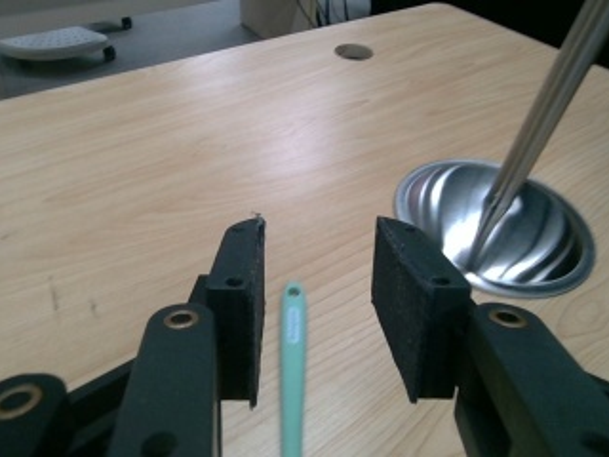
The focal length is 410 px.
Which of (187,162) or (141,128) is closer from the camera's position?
(187,162)

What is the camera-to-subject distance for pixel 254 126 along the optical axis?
1.325ft

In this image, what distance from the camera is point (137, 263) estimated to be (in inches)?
10.99

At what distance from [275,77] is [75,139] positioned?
0.227m

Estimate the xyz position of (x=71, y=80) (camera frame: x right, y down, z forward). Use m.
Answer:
(-0.933, -0.591, 1.587)

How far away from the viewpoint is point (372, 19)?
0.612 meters

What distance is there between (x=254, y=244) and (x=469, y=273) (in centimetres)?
23.4

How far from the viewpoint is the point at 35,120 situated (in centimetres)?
38.9

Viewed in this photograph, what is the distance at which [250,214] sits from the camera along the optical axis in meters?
0.320

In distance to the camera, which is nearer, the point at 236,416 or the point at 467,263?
the point at 236,416

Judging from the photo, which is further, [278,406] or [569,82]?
[569,82]

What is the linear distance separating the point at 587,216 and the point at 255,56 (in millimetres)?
391

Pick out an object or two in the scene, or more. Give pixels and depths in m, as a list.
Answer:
- handle (290,362): 0.232 m

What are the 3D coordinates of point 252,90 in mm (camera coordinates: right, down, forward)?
(-58, -152, 452)

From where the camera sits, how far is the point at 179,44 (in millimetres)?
1854

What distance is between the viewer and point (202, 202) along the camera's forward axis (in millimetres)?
325

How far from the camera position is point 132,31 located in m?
1.934

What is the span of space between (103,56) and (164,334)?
2.021 meters
